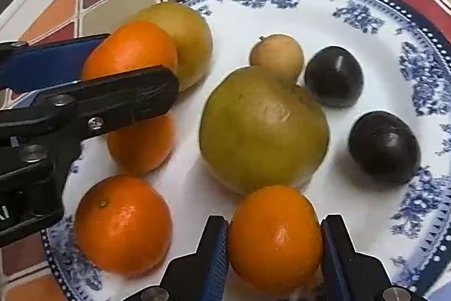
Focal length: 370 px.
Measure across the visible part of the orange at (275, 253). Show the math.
Actual size: about 3.5 cm
Edges: (267, 186), (281, 295)
Size in pixels = sqrt((281 - 267)^2 + (295 - 186)^2) = 110 px
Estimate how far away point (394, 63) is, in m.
0.169
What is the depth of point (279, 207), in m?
0.110
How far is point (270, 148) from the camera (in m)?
0.120
